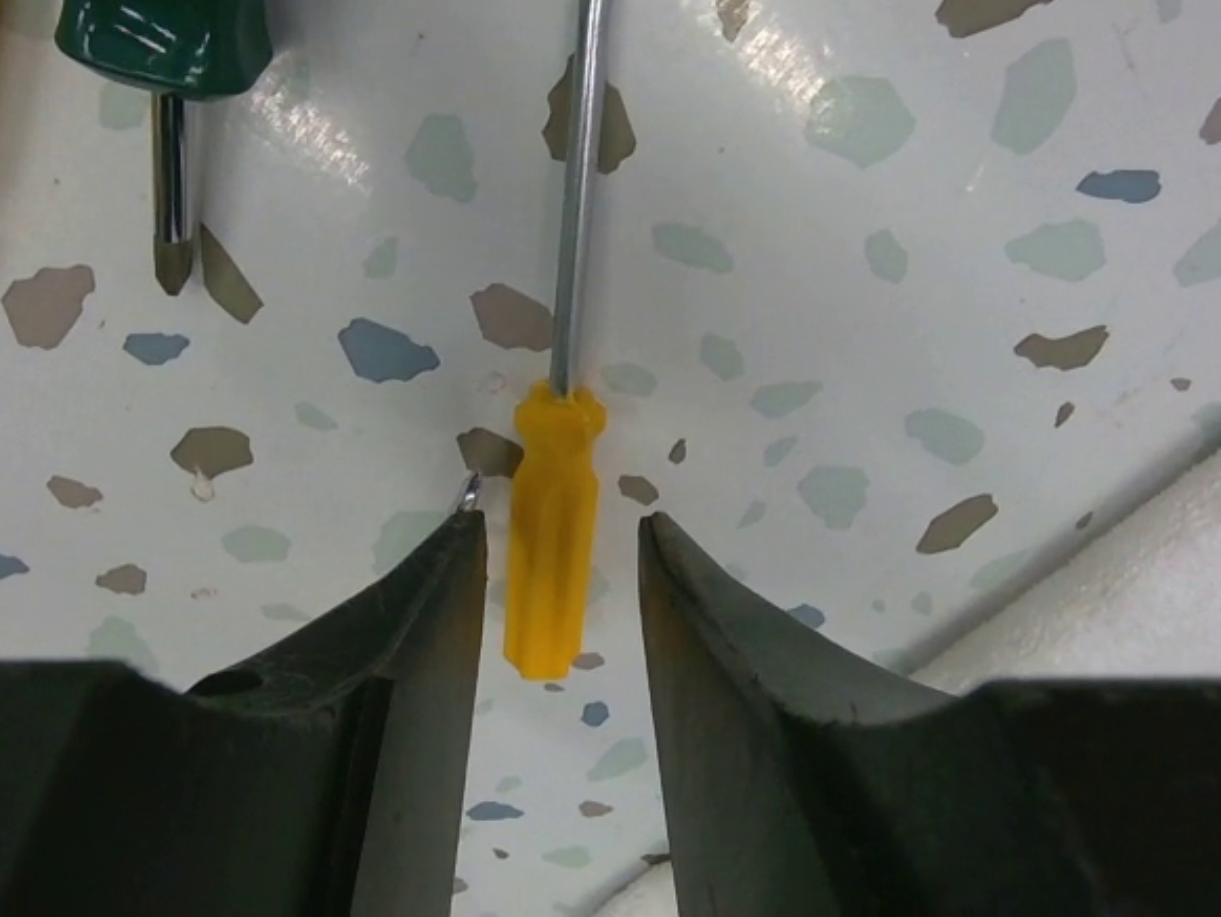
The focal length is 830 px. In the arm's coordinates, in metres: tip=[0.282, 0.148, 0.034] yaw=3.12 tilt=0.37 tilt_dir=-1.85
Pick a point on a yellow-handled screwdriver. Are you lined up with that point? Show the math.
Yellow-handled screwdriver: pixel (561, 418)
Spot straight below the gripper: (551, 476)
Offset right in the image ≈ 0.002 m
Offset up in the image ≈ 0.012 m
Image right, in the arm's axes = (cos(yaw), sin(yaw)) = (cos(3.12), sin(3.12)) = (-1.000, 0.022)
Image up, in the arm's axes = (-sin(yaw), cos(yaw)) = (-0.022, -1.000)
Move = offset right × image right + offset up × image up = 0.002 × (-1.000, 0.022) + 0.012 × (-0.022, -1.000) = (-0.002, -0.012) m
Goal = tip + move = (0.282, 0.148) + (-0.002, -0.012) = (0.280, 0.136) m
Length of the move = √((-0.002)² + (-0.012)²) = 0.012 m
Lined up (within 0.02 m)? 0.012 < 0.02, so yes
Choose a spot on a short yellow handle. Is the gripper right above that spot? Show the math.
Short yellow handle: pixel (557, 487)
Spot straight below the gripper: (551, 476)
Offset right in the image ≈ 0.001 m
Offset up in the image ≈ -0.002 m
Image right, in the arm's axes = (cos(yaw), sin(yaw)) = (cos(3.12), sin(3.12)) = (-1.000, 0.022)
Image up, in the arm's axes = (-sin(yaw), cos(yaw)) = (-0.022, -1.000)
Move = offset right × image right + offset up × image up = 0.001 × (-1.000, 0.022) + (-0.002) × (-0.022, -1.000) = (-0.001, 0.002) m
Goal = tip + move = (0.282, 0.148) + (-0.001, 0.002) = (0.281, 0.150) m
Length of the move = √((-0.001)² + 0.002²) = 0.002 m
Lined up (within 0.02 m)? 0.002 < 0.02, so yes
